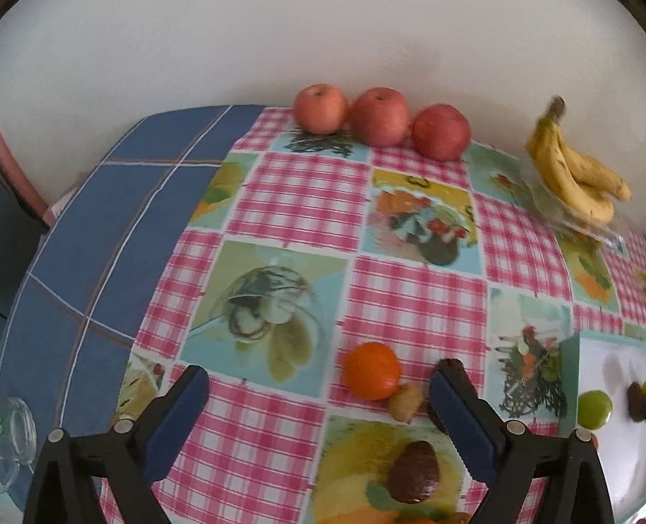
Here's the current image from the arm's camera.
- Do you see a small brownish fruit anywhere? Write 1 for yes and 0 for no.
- 1
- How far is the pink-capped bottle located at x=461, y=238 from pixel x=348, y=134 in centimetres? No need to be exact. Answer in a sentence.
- The camera can't see the pink-capped bottle from here.
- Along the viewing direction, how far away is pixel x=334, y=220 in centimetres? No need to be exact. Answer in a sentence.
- That's 26 cm.
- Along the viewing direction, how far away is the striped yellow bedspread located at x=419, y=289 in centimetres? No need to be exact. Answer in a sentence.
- This image doesn't seem to have a striped yellow bedspread in it.
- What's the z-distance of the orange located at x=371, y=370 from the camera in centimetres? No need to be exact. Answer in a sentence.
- It's roughly 16 cm from the lens.
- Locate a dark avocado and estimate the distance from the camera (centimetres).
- x=416, y=471, 13 cm
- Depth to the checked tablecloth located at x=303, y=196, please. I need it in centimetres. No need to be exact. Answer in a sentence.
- The depth is 27 cm.
